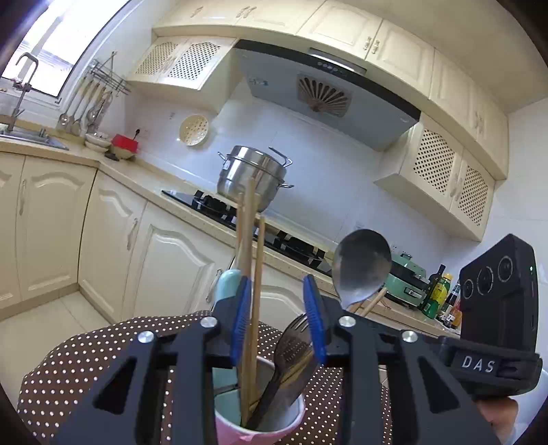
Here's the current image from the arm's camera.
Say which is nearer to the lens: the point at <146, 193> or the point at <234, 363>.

the point at <234, 363>

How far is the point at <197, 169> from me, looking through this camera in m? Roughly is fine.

1.31 metres

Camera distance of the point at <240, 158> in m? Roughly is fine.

0.89 metres

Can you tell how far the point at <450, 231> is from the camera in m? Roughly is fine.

1.08 metres

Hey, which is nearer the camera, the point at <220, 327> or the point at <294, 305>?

the point at <220, 327>

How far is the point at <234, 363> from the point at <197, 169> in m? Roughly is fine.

1.41 metres

